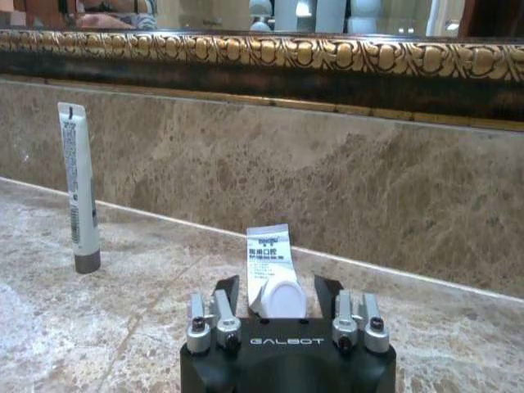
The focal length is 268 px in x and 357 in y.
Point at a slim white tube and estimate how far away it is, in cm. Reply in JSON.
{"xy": [78, 187], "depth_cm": 23.3}
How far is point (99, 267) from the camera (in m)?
0.26
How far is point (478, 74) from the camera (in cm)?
23.1
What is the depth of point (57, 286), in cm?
23.1
